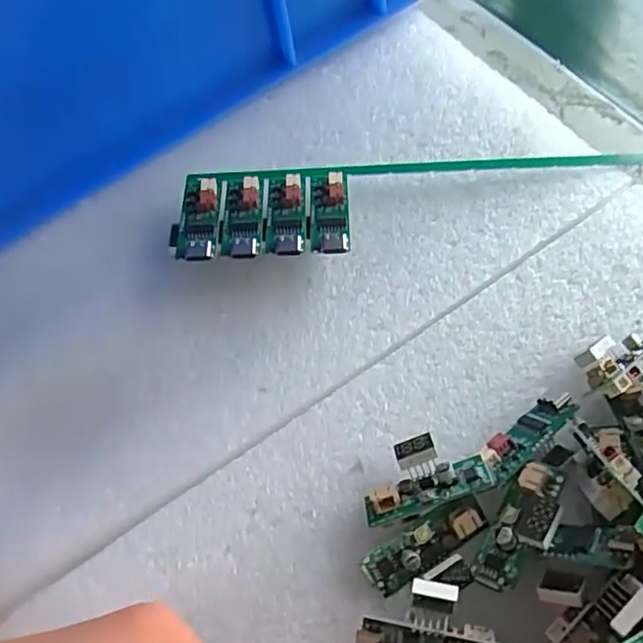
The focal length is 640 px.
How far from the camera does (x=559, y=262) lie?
22.6 cm

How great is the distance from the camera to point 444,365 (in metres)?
0.212

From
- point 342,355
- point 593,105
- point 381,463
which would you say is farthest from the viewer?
point 593,105

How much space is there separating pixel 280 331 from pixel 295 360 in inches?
0.52

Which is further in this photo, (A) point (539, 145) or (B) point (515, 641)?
(A) point (539, 145)

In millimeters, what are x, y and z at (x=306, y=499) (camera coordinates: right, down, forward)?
(-5, 55, 194)

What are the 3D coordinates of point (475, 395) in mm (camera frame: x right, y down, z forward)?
(51, 24, 206)

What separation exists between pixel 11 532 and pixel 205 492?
6.4cm

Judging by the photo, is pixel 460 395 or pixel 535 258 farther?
pixel 535 258

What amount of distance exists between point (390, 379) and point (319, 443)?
0.106 feet

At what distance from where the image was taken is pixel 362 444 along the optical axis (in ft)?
0.661

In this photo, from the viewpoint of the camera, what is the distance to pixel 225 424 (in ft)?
0.690

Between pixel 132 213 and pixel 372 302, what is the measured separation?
10.8 centimetres

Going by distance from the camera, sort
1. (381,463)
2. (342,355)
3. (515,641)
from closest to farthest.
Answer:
1. (515,641)
2. (381,463)
3. (342,355)

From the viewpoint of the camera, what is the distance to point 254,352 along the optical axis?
8.78 inches

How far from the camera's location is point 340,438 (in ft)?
0.666

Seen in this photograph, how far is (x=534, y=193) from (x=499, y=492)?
118 millimetres

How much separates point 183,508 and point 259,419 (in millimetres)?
36

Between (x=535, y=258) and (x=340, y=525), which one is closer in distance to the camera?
(x=340, y=525)

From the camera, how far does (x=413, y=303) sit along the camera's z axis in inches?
8.84

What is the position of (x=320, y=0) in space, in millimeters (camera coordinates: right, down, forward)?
(0, -140, 286)

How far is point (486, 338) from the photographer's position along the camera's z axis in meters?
0.214

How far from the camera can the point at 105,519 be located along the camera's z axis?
19.9 centimetres
